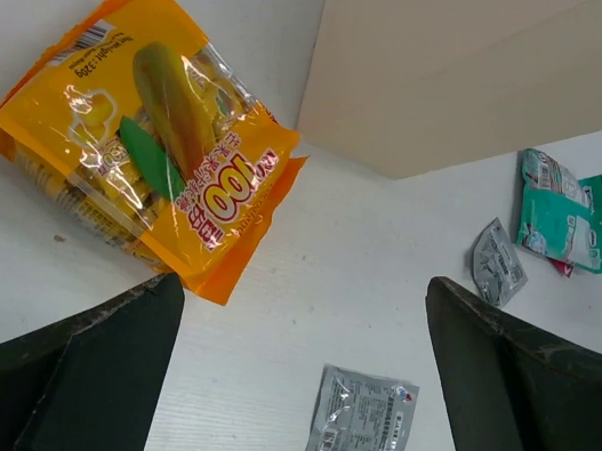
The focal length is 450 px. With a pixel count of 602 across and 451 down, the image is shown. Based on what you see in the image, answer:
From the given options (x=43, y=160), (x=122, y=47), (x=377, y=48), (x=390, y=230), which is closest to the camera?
(x=43, y=160)

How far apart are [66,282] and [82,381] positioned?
9.29 inches

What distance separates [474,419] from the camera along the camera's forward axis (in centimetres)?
10.1

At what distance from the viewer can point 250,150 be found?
1.005 feet

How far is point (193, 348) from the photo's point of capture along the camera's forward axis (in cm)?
33.5

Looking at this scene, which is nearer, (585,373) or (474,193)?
(585,373)

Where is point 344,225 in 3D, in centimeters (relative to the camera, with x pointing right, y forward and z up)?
(4.1, 41.6, 0.0)

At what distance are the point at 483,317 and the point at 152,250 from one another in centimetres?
21.0

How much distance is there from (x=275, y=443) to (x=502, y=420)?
1.025 ft

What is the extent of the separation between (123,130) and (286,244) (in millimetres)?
166

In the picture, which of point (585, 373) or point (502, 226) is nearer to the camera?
point (585, 373)

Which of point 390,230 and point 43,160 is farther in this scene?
point 390,230

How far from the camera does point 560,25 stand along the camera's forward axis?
0.212m

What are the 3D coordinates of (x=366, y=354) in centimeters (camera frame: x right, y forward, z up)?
(6.1, 41.2, -12.0)

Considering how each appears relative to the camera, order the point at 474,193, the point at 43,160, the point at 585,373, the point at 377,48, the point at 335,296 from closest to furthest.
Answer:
the point at 585,373 → the point at 43,160 → the point at 377,48 → the point at 335,296 → the point at 474,193

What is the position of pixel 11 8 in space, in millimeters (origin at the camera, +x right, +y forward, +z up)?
(-189, 302, 142)

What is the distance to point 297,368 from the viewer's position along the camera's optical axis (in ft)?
1.232

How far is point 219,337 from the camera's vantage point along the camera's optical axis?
1.135 feet

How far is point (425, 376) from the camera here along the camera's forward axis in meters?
0.446

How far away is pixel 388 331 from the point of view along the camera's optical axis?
42.8cm

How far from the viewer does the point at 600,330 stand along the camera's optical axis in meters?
0.622

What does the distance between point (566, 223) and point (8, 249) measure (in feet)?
1.907

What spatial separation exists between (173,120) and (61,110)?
0.060 meters
